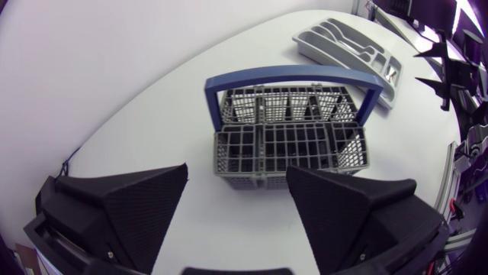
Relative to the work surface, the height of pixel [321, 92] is 0.119m.
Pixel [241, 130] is 0.118m above the work surface.
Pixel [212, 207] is 0.000m above the work surface.
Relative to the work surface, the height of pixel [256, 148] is 0.118m.
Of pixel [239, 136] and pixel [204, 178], pixel [204, 178] is lower.
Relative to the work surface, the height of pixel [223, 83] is 0.209m.
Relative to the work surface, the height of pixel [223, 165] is 0.111m.
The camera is 0.329m above the work surface.
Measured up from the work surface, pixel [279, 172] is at 0.119m.
